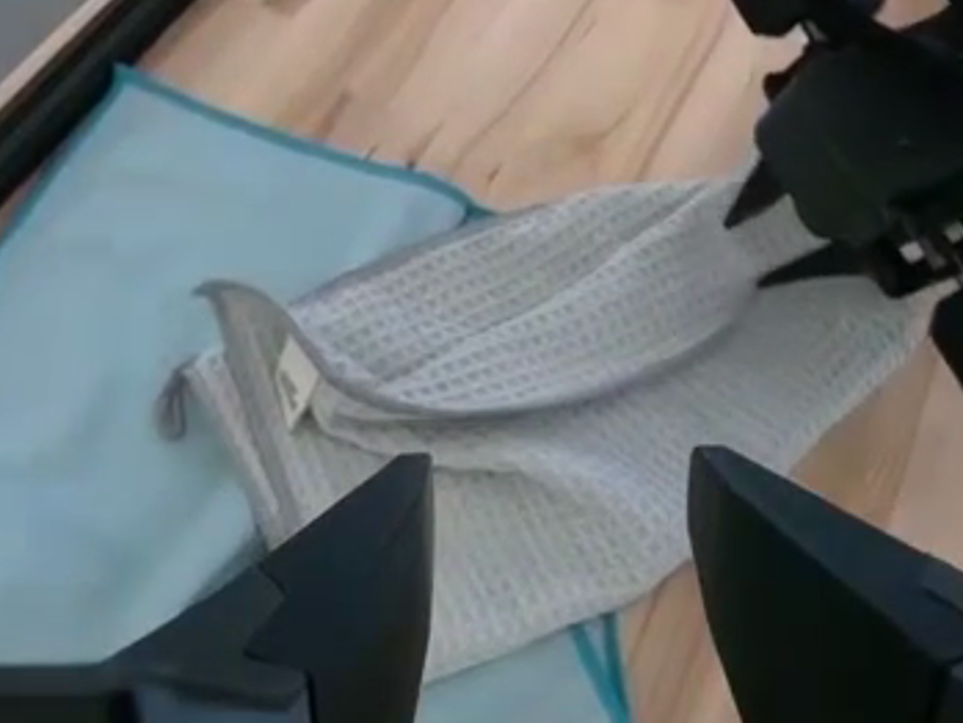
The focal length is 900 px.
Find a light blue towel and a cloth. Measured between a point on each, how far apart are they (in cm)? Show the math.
Light blue towel: pixel (9, 531), depth ≈ 33.4 cm
Cloth: pixel (556, 349), depth ≈ 38.7 cm
Offset in the image plane ≈ 22.1 cm
Depth offset = 38.7 − 33.4 = 5.3 cm
Straight-line distance = √(offset in the image plane² + depth offset²) = √(22.1² + 5.3²) = 22.7 cm
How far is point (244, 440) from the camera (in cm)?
35.6
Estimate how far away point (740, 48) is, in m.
0.48
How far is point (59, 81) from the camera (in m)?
0.41
